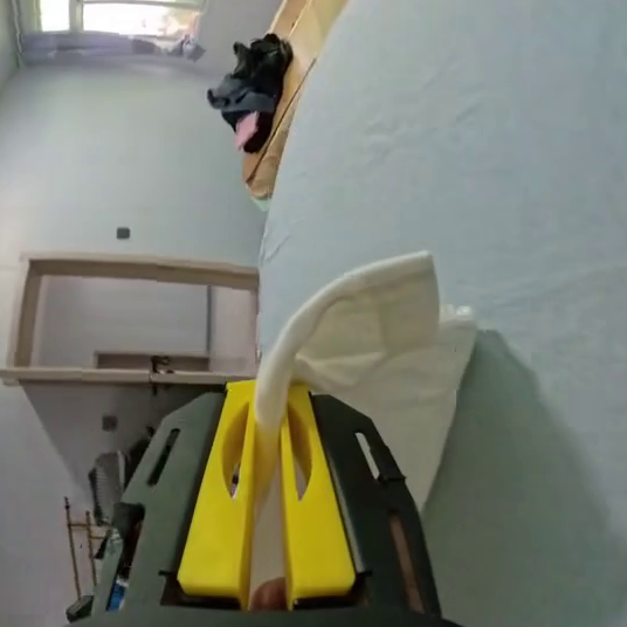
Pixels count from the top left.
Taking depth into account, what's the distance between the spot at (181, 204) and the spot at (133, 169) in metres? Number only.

0.69

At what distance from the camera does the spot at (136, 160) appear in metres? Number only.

3.05

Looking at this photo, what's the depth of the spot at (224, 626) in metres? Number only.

0.04

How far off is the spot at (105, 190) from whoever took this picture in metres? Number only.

2.87

